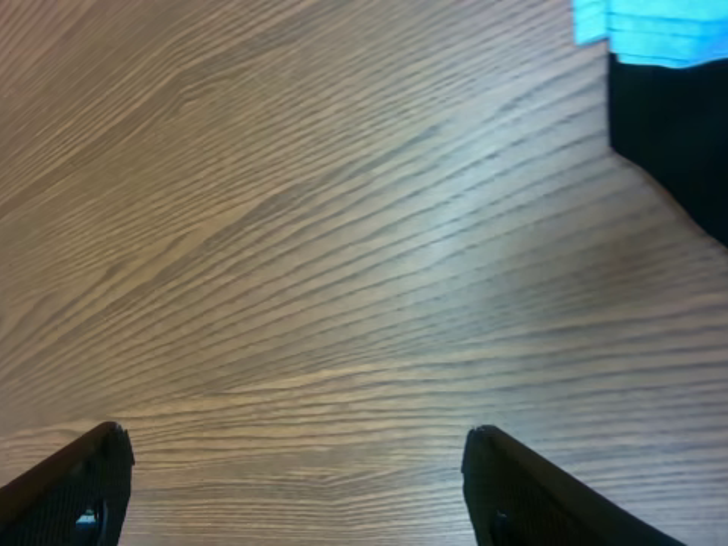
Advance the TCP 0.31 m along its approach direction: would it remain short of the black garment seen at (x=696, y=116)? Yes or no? no
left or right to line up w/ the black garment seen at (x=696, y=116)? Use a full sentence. Relative to my fingers, the black garment seen at (x=696, y=116) is on my right.
